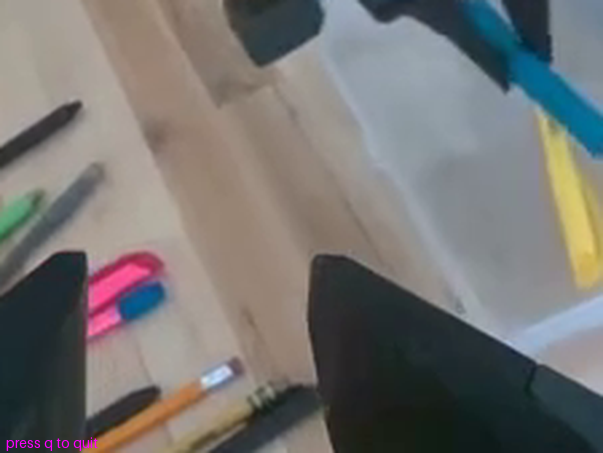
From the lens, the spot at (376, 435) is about 9.1 cm away.
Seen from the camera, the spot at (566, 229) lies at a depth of 40.5 cm.
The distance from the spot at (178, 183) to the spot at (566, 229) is 18.6 cm.
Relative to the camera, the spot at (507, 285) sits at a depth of 40.8 cm.
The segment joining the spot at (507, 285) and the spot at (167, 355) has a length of 15.5 cm.
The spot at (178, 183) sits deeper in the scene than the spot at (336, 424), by 35.9 cm.
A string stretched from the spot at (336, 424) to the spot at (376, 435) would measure 1.1 cm.
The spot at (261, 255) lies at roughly 43.3 cm from the camera.
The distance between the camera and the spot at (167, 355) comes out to 41.5 cm.
